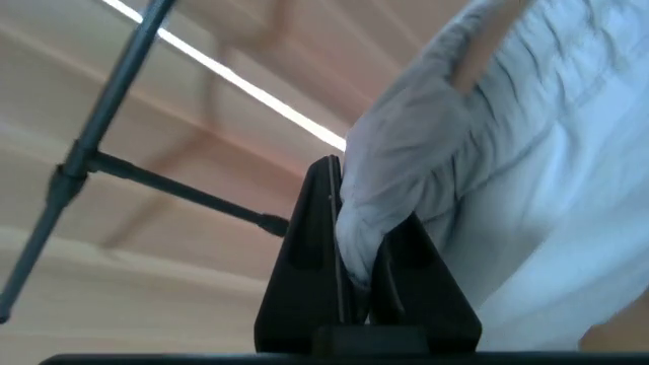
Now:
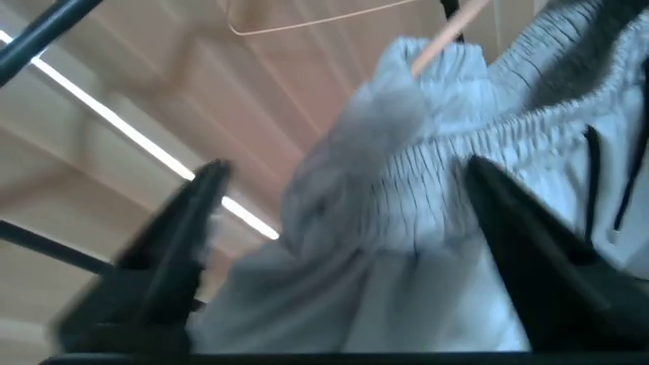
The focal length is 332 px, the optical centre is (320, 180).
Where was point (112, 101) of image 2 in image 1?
[228, 58]
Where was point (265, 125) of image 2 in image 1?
[371, 56]
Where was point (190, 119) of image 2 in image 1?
[297, 64]
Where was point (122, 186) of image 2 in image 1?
[247, 142]
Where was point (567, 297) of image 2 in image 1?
on the gripper
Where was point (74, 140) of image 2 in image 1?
[203, 104]
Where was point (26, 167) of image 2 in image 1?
[172, 135]
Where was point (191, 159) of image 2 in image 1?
[305, 105]
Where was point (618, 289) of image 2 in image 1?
on the gripper
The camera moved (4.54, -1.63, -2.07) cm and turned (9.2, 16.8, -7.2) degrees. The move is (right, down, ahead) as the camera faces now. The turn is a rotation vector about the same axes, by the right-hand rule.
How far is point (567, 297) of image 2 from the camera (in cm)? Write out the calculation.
Match in image 1: it moves with the camera, so can't triangulate
Estimated depth ≈ 9.4 cm
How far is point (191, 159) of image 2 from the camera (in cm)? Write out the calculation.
Match in image 1: (305, 105)
Lens distortion: small
Corrected for the turn = (305, 105) rotated by (-9.2, -16.8, 7.2) degrees = (212, 150)
Disparity in x = 212 − 191 = 21 px
Pixels from centre = 212 − 320 = -108 px
Depth = (focal length × move right − pixels from centre × move ahead) / disparity = (332 × 4.54 − (-108) × (-2.07)) / 21 = (1507.28 − 223.56) / 21 = 1283.72 / 21 = 61.1 cm
